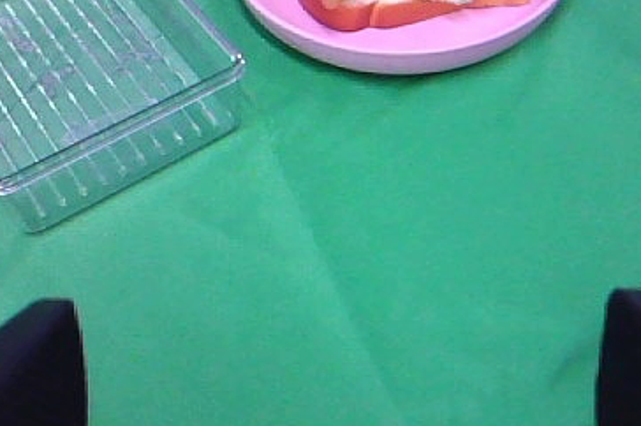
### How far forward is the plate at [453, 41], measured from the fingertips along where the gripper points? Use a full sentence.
The remaining forward travel before the fingers are even with the plate at [453, 41] is 14.8 in.

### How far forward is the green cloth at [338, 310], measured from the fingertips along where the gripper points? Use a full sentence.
The remaining forward travel before the fingers are even with the green cloth at [338, 310] is 9.4 in.

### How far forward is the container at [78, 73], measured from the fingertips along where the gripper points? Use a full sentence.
The remaining forward travel before the fingers are even with the container at [78, 73] is 14.7 in.

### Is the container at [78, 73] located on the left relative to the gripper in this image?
Yes

